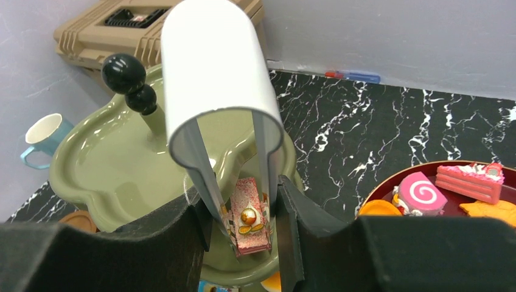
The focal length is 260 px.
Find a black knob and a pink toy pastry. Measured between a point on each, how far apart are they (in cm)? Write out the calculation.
Black knob: at (124, 74), depth ≈ 17.9 cm
Pink toy pastry: at (473, 179), depth ≈ 34.5 cm
Offset in the image plane ≈ 38.8 cm
Depth offset = 34.5 - 17.9 = 16.6 cm
Total distance = √(offset in the image plane² + depth offset²) = √(38.8² + 16.6²) = 42.2 cm
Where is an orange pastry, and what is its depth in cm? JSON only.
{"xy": [500, 211], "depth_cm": 33.3}
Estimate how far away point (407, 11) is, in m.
0.446
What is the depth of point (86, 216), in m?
0.476
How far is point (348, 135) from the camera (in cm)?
48.6
